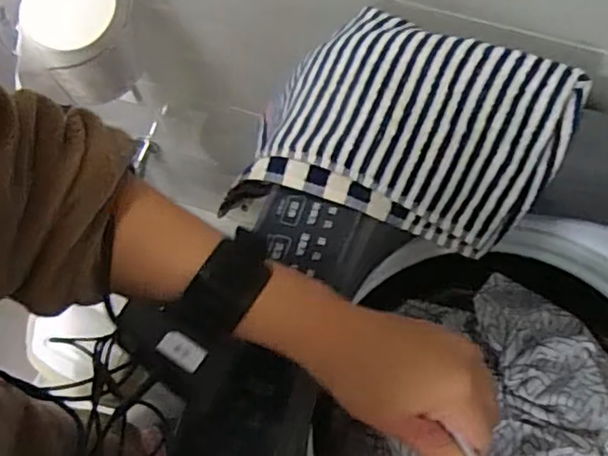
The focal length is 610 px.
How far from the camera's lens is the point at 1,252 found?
30.3 cm

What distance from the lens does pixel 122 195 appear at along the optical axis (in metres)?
0.338

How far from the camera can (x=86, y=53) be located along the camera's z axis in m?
0.524

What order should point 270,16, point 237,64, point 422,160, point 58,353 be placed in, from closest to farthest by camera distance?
point 422,160 < point 270,16 < point 237,64 < point 58,353

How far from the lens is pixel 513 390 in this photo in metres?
0.581

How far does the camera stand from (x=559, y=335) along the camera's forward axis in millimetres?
604

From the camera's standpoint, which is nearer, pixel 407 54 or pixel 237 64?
pixel 407 54

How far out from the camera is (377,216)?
1.469 feet

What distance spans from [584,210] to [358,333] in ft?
0.877

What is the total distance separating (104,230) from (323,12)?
327 mm

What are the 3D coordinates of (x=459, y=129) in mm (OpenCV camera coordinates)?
(114, -72, 450)

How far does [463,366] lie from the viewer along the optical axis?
32.6 cm

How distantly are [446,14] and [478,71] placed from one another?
0.291ft

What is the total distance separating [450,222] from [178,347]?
228 millimetres

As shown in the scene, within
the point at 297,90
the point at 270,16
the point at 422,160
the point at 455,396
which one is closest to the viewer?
the point at 455,396

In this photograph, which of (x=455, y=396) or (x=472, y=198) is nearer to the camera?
(x=455, y=396)

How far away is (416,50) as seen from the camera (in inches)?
18.19

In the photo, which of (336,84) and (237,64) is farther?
(237,64)

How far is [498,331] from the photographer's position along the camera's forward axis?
61.1 cm

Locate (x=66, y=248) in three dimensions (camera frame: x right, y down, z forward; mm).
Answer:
(-124, 11, 312)

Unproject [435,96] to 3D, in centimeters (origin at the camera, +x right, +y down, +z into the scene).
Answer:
(9.7, -9.7, 45.1)

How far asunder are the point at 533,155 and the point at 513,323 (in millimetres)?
218

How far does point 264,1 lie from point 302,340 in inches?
14.15
